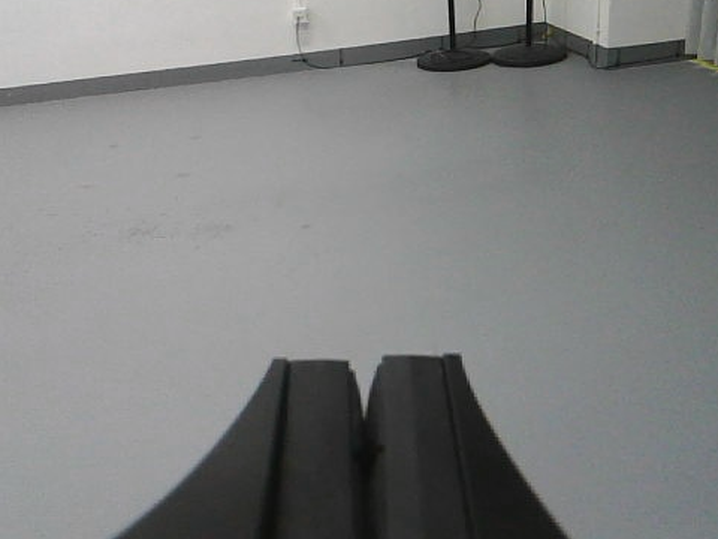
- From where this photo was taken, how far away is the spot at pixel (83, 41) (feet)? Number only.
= 12.0
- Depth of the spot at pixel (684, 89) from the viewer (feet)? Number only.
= 9.9
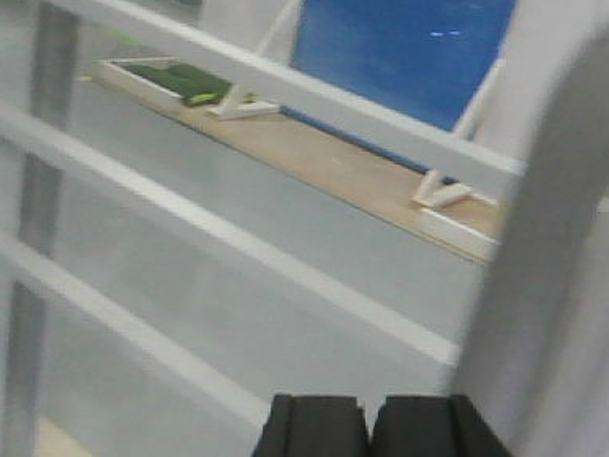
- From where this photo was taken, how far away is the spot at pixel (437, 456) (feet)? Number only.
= 0.3
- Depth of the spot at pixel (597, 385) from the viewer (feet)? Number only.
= 0.8
